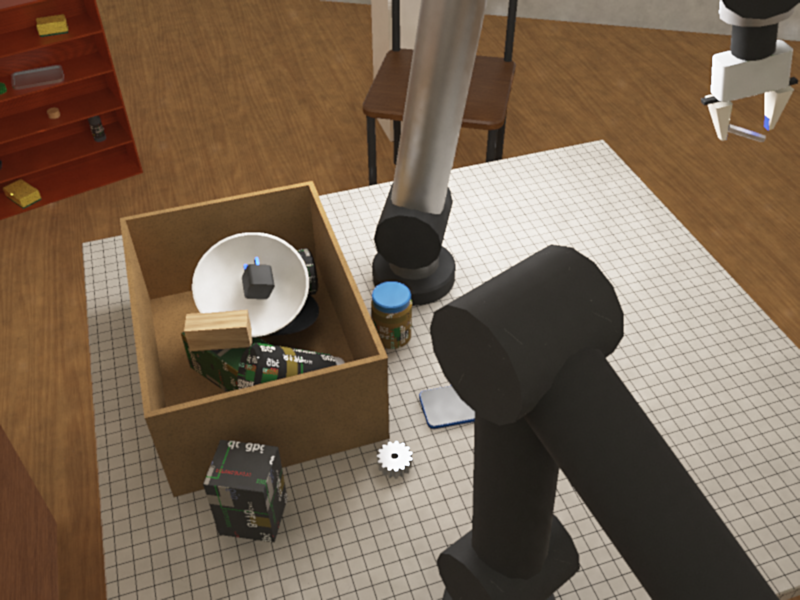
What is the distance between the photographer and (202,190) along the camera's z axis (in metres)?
2.930

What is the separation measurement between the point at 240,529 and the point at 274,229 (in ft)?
1.670

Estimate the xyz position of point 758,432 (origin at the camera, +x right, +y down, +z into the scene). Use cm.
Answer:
(50.6, 18.7, 113.1)

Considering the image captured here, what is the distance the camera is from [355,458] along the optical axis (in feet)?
3.619

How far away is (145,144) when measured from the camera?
3152mm

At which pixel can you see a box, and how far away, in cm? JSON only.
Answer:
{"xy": [246, 490], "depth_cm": 93.5}

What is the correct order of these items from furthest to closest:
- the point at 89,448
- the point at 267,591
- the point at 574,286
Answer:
the point at 89,448
the point at 267,591
the point at 574,286

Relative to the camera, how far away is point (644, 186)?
1554 millimetres

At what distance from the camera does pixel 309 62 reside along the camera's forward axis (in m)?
3.629

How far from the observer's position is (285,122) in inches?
128.46

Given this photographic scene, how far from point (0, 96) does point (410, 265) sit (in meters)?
1.954

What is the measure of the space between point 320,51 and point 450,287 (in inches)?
104.93

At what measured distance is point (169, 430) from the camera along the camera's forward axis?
97.0 centimetres

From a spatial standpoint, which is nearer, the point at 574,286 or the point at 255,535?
the point at 574,286

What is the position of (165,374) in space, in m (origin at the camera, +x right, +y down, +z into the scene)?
(-0.354, 0.113, 1.211)

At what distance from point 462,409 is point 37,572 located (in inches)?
43.35

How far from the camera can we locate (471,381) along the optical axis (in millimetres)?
612

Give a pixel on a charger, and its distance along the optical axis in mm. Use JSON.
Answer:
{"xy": [257, 281], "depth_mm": 1150}

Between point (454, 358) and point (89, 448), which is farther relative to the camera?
point (89, 448)
